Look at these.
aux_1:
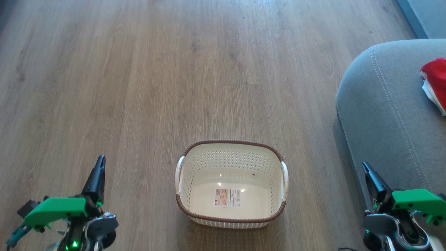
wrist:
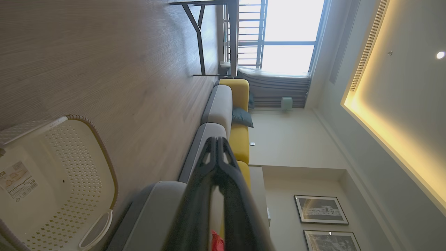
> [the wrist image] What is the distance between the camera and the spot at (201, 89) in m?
2.11 m
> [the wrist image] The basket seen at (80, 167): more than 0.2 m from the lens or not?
Yep
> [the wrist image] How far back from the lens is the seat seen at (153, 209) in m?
0.68 m
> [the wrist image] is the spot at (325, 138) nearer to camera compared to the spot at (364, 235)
Nope
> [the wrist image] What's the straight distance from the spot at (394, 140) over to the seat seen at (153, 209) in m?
2.76 m
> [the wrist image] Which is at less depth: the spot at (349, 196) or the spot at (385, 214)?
The spot at (385, 214)
